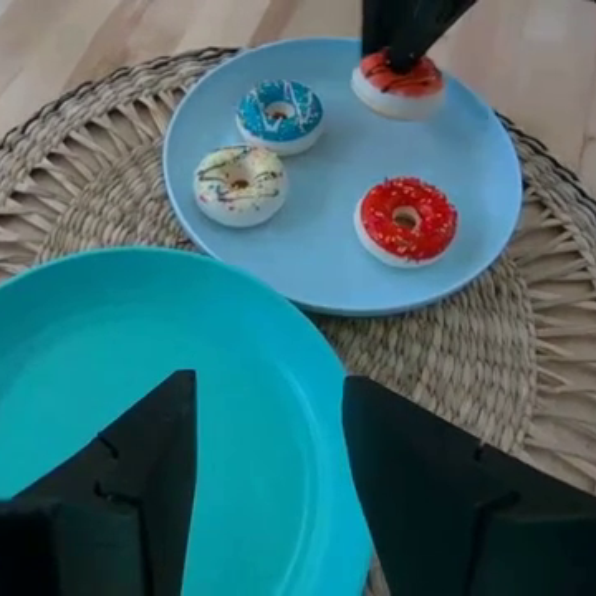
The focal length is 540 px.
Question: Give the depth of the small red-frosted donut @ 406,212 relative to the camera. Measure in cm.
Answer: 27.3 centimetres

Question: check: width of the small red-frosted donut @ 406,212 < 3 centimetres? Write 1 for yes and 0 for no.
Answer: 0

